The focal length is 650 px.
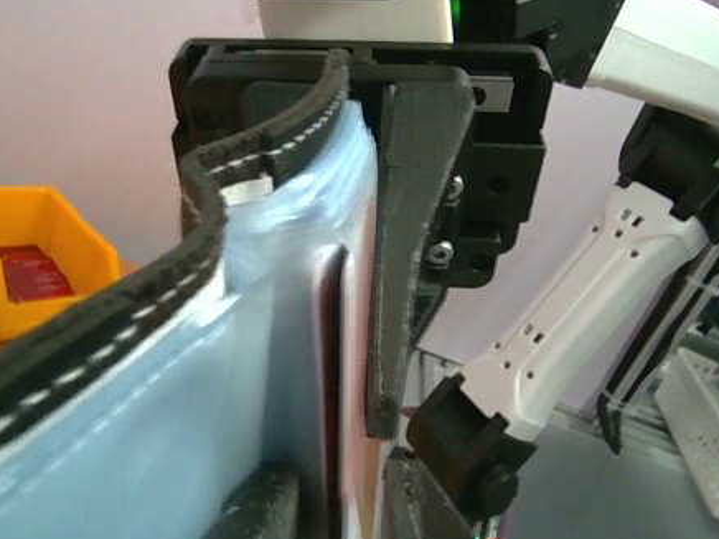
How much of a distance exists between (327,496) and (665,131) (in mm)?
424

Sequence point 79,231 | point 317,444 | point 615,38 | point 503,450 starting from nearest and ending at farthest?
point 317,444
point 615,38
point 503,450
point 79,231

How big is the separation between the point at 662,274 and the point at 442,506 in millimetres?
417

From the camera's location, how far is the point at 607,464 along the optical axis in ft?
2.498

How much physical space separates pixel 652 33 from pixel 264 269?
1.006ft

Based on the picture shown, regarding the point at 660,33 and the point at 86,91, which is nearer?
the point at 660,33

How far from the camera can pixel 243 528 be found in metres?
0.068

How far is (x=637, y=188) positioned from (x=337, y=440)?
418mm

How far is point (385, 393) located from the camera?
4.57 inches

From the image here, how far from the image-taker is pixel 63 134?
0.747 metres

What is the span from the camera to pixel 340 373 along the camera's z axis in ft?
0.281

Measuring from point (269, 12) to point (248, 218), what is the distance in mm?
102

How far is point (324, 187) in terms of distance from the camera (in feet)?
0.286

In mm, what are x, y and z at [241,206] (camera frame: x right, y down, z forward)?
(-14, -8, 79)

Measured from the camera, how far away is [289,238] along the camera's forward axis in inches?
3.08

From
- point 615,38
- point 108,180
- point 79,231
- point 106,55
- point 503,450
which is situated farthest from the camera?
point 108,180

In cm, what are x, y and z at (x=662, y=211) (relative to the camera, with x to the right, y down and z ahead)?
(20.1, -3.8, 43.4)

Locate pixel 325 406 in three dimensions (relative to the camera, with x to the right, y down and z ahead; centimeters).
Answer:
(-0.4, 1.8, 8.4)

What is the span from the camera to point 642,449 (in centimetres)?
82.1

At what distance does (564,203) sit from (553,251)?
0.194 ft

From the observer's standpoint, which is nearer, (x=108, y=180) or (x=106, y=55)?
(x=106, y=55)

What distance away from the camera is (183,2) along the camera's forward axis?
2.239 feet

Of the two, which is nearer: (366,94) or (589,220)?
(366,94)
